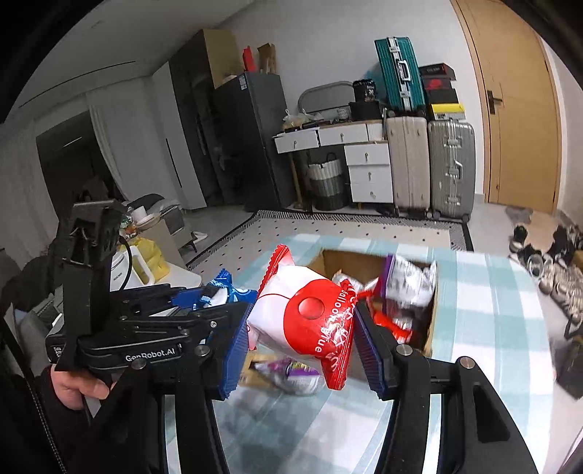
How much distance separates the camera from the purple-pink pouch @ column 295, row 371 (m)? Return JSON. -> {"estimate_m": 0.28}
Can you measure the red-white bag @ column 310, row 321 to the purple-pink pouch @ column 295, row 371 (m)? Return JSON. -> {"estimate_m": 0.22}
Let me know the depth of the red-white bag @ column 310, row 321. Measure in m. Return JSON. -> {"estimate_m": 0.10}
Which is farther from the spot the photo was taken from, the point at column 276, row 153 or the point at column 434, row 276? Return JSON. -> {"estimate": "point at column 276, row 153"}
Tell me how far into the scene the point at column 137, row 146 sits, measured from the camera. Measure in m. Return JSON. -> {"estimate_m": 2.61}
